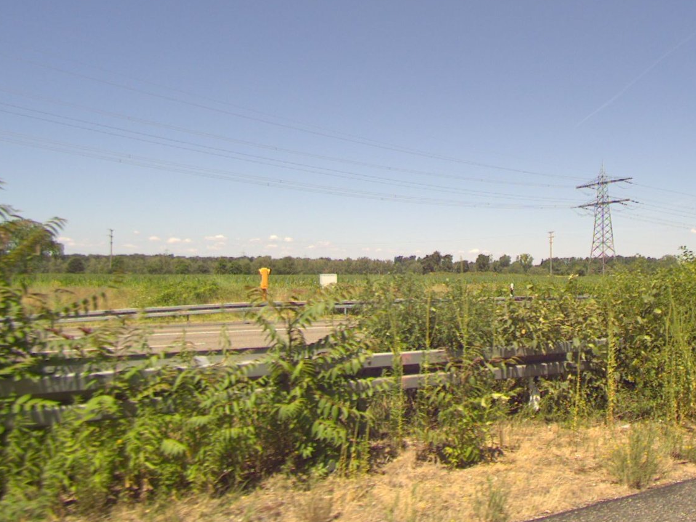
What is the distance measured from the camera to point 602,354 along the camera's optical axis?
18.2 ft

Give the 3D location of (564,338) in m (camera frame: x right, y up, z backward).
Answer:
(2.06, -0.71, -5.56)

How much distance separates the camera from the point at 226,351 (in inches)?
186

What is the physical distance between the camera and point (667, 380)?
16.7 ft

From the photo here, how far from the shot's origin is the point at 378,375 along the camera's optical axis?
15.8ft

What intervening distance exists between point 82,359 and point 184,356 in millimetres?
707

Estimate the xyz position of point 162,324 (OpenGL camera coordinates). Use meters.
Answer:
(-1.19, -0.40, -4.16)

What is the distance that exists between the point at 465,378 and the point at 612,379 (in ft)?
6.48

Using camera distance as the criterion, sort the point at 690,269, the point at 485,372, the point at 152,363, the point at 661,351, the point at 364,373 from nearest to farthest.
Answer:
the point at 152,363 → the point at 485,372 → the point at 364,373 → the point at 661,351 → the point at 690,269

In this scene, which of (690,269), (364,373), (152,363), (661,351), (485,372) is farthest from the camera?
(690,269)

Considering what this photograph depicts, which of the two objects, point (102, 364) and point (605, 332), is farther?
point (605, 332)

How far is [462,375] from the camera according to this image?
4.33 metres

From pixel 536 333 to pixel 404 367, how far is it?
4.13ft

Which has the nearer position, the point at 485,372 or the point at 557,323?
the point at 485,372

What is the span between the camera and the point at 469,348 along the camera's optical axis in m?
5.07

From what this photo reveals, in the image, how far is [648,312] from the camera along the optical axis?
20.0ft

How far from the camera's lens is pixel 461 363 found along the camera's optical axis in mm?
4650

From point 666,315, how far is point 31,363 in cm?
539

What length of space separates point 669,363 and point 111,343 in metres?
4.99

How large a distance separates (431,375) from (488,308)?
3.58 ft

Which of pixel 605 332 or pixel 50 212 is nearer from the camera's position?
pixel 50 212

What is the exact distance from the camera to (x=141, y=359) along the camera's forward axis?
189 inches

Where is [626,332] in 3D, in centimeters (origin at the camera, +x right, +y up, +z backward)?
(277, -68, -573)
